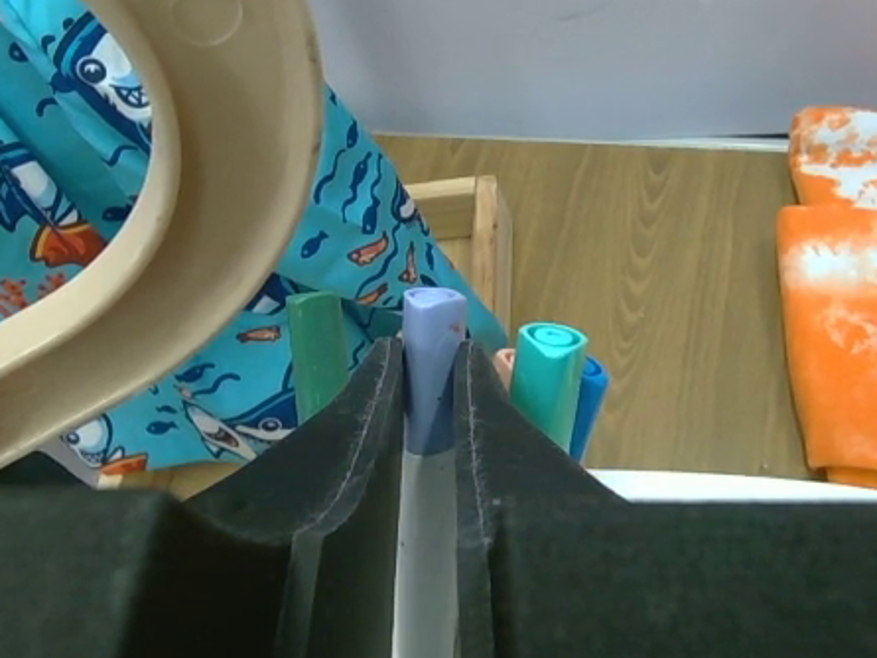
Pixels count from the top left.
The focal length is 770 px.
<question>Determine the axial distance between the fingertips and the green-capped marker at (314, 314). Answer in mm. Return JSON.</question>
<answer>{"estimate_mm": 10}</answer>
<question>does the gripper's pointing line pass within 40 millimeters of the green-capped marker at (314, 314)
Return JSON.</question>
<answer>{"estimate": true}</answer>
